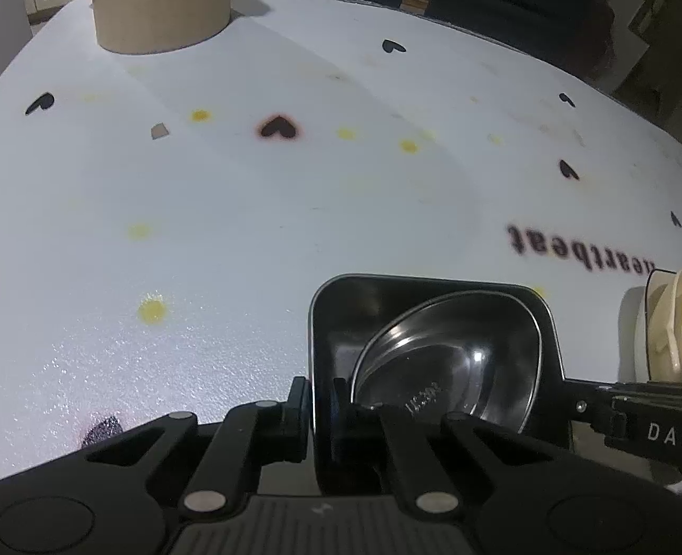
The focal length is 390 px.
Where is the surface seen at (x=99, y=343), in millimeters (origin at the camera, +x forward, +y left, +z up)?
(188, 134, -36)

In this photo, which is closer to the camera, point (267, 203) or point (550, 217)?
point (267, 203)

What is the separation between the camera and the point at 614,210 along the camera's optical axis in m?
0.358

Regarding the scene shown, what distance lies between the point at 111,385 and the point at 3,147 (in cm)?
23.8

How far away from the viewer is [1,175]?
215 mm

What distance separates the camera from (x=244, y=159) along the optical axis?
26.6cm

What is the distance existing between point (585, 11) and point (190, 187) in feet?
3.256

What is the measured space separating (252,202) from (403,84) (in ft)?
0.689

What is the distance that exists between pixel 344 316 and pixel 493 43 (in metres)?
0.498

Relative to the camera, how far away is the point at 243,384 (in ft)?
0.655

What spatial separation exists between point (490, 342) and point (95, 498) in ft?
0.595

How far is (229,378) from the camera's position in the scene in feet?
0.655

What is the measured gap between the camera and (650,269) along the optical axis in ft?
1.100

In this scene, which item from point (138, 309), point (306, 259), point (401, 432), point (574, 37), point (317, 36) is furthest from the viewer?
point (574, 37)

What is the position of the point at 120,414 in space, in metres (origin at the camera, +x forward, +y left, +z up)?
(0.175, 0.116, -0.072)

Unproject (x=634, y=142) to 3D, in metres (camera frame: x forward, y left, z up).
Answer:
(0.467, -0.466, 0.218)

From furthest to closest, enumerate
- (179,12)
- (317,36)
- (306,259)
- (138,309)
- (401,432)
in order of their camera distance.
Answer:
(317,36), (179,12), (306,259), (138,309), (401,432)

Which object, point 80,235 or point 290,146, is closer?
point 80,235

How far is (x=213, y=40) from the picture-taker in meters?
0.328

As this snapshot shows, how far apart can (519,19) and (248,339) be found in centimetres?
93.4

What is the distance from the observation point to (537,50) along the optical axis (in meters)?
0.774

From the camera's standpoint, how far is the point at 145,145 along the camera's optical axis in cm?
25.4

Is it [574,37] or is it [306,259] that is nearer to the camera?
[306,259]
